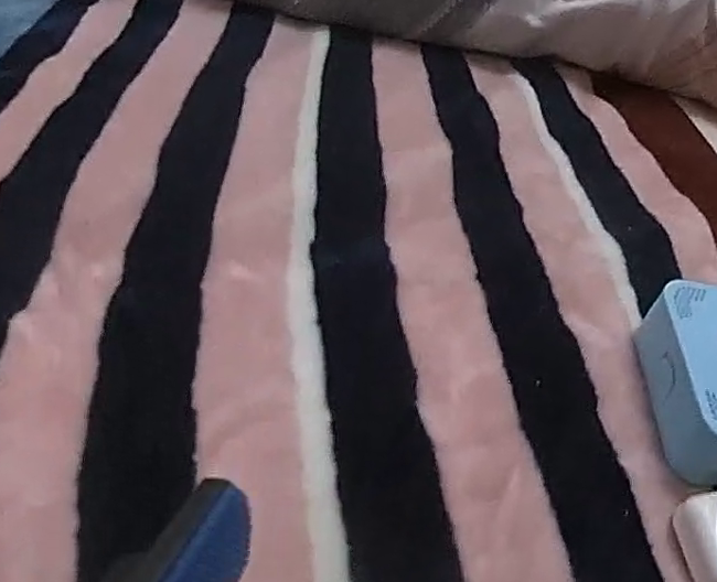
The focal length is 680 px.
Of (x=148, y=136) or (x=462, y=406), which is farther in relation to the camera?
(x=148, y=136)

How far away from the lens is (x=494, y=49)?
0.451 metres

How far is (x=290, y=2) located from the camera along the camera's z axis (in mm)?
447

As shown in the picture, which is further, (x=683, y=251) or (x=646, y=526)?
(x=683, y=251)

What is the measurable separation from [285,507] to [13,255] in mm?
144

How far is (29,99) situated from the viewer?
0.317 m

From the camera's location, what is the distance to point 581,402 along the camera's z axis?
0.229 metres

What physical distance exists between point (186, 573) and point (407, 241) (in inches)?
7.92

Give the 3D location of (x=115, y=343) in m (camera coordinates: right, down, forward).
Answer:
(-0.081, 0.017, 0.214)

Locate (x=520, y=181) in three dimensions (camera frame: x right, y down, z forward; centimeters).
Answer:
(8.0, -5.6, 33.1)

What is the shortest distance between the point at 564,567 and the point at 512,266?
0.136 meters

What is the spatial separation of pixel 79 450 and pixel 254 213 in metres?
0.130

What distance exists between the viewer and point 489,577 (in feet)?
0.578

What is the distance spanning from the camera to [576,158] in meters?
0.357

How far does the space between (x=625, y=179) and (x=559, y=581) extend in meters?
0.243

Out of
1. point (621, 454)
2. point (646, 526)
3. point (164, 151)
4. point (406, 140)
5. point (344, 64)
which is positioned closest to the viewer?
point (646, 526)

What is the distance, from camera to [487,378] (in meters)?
0.232

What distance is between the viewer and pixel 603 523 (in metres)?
0.194

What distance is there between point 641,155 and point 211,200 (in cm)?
25.4

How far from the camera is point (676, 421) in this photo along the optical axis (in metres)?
0.213

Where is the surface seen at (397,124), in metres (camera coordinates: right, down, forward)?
(0.019, -0.090, 0.356)

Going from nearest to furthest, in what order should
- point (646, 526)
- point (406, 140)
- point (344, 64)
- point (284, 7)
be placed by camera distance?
point (646, 526)
point (406, 140)
point (344, 64)
point (284, 7)

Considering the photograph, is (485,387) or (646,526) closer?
(646,526)
